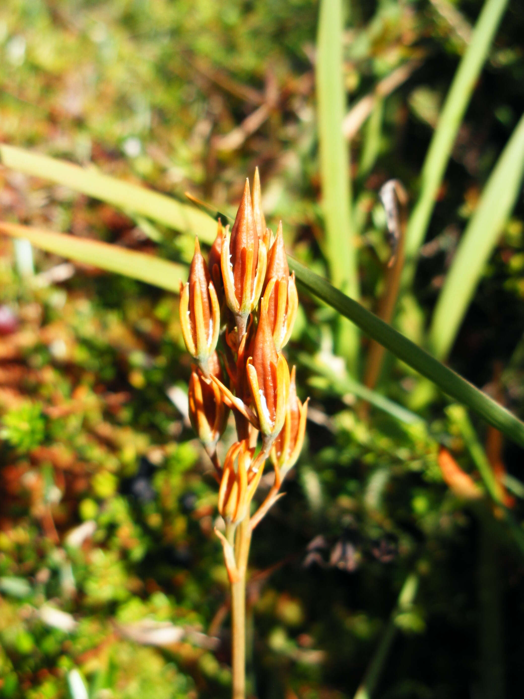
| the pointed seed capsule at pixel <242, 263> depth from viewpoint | 5.0 centimetres. |
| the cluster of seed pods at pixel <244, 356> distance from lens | 5.2 centimetres. |
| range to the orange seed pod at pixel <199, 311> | 5.1 centimetres. |
